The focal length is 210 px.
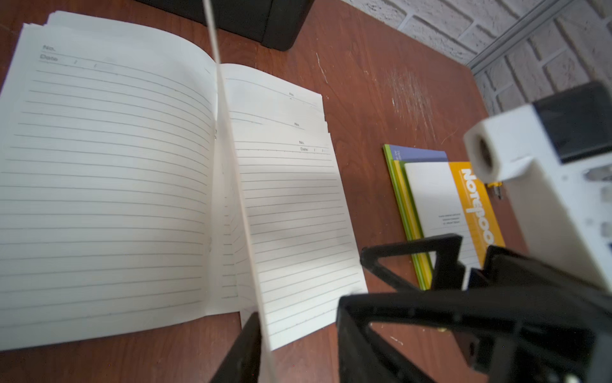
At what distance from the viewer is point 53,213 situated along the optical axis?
5.97 inches

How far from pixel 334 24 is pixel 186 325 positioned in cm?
46.5

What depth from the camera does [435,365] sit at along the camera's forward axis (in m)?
0.248

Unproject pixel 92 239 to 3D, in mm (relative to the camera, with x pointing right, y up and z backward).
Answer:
(-153, -28, -156)

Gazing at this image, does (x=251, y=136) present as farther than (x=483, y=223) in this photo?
No

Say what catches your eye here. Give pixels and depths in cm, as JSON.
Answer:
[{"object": "yellow cover", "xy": [431, 199], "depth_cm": 30.4}]

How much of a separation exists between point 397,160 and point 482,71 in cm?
56.3

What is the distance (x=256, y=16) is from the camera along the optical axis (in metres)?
0.246

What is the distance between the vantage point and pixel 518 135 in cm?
11.0

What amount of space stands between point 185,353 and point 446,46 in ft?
2.588

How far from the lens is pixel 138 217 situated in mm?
170

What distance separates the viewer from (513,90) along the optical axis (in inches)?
21.99

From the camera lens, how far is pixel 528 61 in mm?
535

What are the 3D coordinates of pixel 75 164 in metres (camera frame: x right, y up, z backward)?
(-0.173, 0.024, -0.164)

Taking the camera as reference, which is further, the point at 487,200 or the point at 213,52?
the point at 487,200

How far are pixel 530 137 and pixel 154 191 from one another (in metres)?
0.248

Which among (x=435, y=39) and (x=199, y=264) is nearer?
(x=199, y=264)

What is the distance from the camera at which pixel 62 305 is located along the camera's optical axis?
0.465 ft
